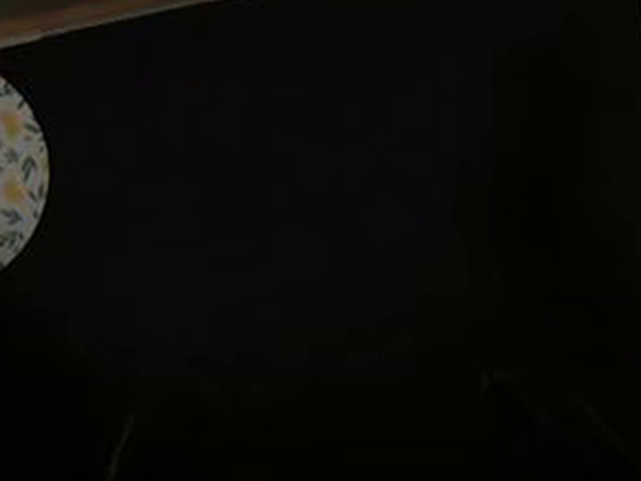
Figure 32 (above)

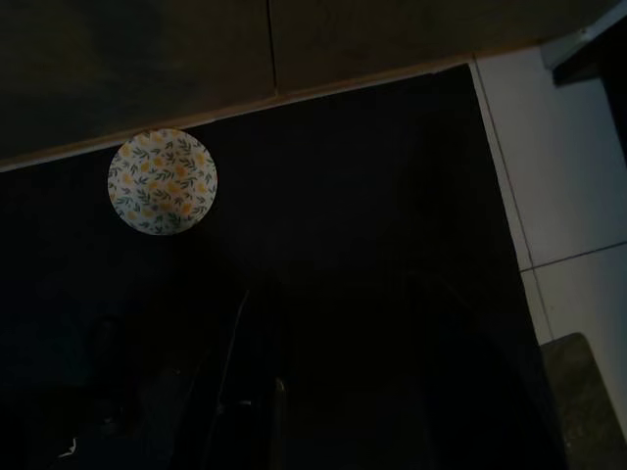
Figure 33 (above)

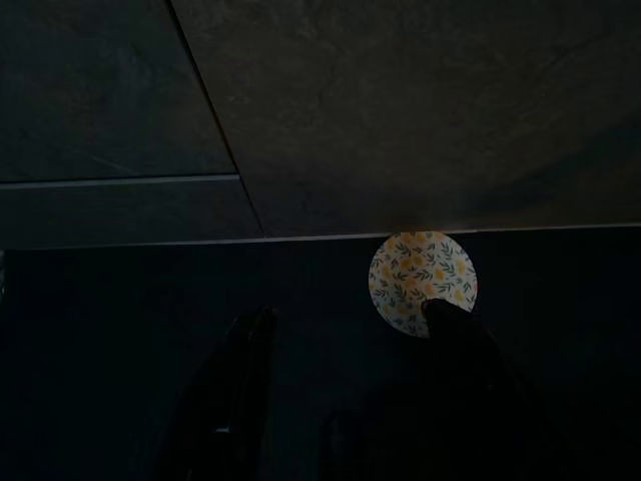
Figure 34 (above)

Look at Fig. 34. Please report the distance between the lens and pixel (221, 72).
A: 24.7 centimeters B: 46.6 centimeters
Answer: A: 24.7 centimeters
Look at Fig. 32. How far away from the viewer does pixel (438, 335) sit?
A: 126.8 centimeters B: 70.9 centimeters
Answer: B: 70.9 centimeters
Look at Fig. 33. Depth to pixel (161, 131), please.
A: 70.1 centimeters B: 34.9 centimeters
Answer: A: 70.1 centimeters
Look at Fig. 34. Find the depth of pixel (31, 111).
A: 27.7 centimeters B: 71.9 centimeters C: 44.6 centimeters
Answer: A: 27.7 centimeters
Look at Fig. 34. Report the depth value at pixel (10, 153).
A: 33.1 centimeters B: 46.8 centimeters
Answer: A: 33.1 centimeters
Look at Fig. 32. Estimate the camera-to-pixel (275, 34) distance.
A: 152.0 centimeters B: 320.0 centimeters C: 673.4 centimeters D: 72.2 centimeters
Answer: D: 72.2 centimeters
